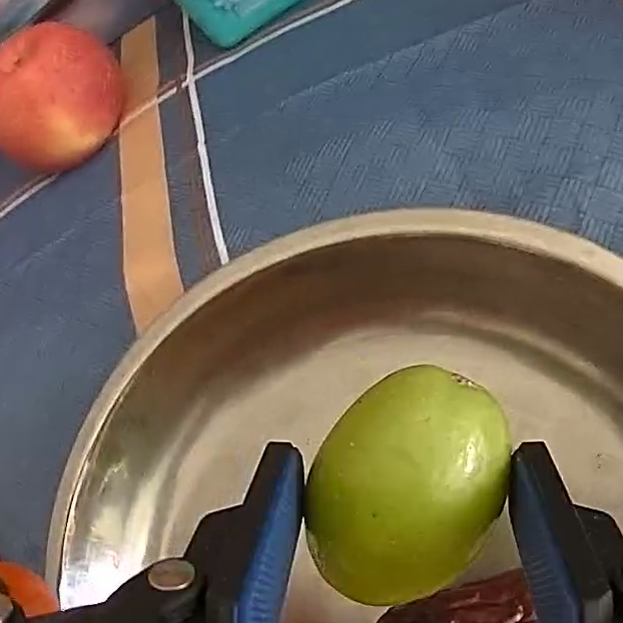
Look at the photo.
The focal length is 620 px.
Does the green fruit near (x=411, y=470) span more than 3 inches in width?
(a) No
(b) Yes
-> a
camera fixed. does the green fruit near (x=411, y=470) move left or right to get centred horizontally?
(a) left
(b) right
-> a
